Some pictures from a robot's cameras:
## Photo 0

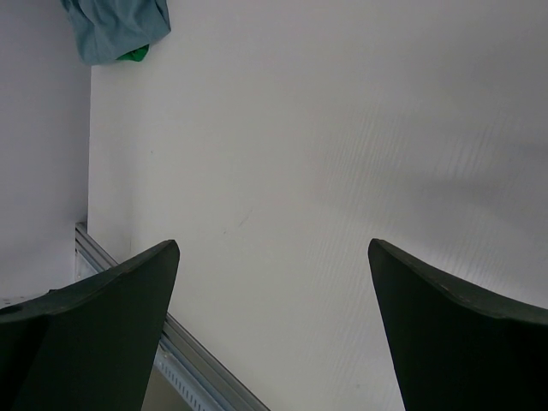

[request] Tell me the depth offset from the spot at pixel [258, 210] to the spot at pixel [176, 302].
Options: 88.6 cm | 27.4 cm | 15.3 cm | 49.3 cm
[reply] 15.3 cm
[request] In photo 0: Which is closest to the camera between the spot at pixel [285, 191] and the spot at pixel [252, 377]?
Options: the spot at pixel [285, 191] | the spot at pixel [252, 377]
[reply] the spot at pixel [285, 191]
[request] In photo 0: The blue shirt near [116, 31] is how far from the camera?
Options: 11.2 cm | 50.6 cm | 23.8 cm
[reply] 50.6 cm
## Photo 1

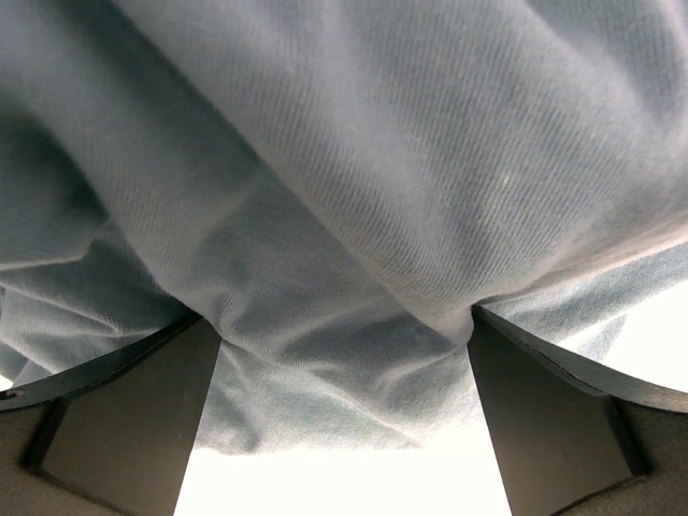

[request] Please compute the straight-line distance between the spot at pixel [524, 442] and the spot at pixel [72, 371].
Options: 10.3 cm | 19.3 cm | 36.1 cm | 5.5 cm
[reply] 10.3 cm
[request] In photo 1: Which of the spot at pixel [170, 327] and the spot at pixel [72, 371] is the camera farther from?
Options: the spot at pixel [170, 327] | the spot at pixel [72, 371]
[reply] the spot at pixel [170, 327]
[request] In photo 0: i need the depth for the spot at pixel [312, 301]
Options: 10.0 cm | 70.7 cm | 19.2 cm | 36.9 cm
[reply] 36.9 cm
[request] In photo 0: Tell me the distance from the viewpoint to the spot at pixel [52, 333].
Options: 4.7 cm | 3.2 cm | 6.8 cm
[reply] 6.8 cm
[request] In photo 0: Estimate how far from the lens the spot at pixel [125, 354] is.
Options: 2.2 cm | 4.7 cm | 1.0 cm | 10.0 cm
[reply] 10.0 cm
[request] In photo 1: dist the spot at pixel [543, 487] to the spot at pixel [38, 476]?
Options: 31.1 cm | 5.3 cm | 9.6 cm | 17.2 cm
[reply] 9.6 cm
